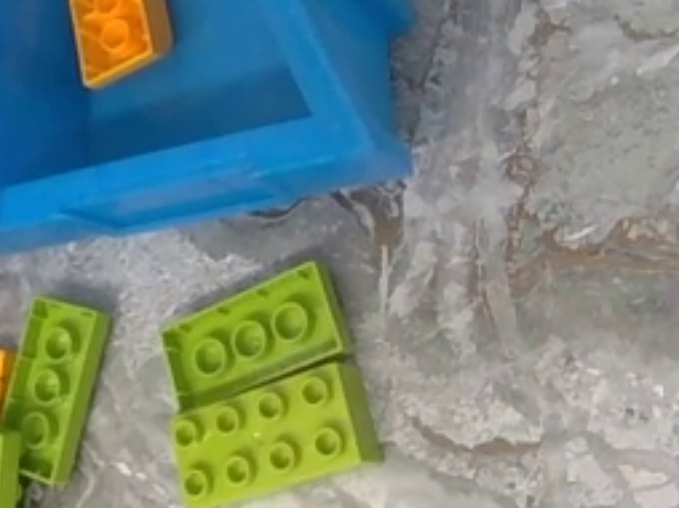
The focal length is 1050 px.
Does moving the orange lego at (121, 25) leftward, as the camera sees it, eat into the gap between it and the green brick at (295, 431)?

no

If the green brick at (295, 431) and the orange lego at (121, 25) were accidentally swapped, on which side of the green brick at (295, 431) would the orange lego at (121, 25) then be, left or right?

right

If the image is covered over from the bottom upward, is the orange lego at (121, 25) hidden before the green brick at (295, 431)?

no

